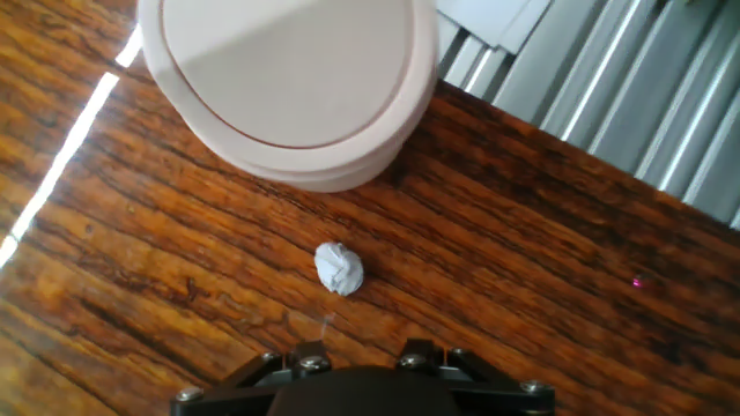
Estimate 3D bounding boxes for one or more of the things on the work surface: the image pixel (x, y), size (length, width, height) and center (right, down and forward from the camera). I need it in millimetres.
1. crumpled white paper ball: [339, 268], [38, 27, 33], [-22, 41, 359] mm

